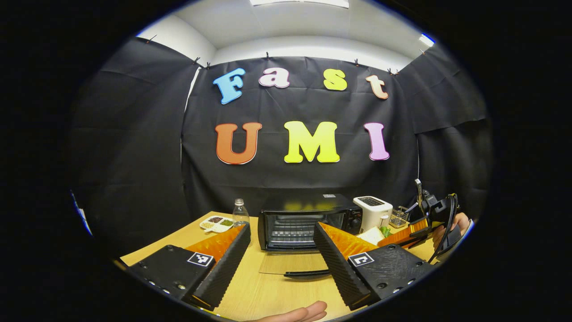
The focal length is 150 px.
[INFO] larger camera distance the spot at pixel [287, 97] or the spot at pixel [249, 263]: the spot at pixel [287, 97]
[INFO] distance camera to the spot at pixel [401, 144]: 737 millimeters
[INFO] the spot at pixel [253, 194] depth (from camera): 831 millimeters
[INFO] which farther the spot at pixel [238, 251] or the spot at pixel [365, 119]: the spot at pixel [365, 119]
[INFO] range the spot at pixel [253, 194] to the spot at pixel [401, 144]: 1065 millimeters
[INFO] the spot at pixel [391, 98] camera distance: 764 millimeters
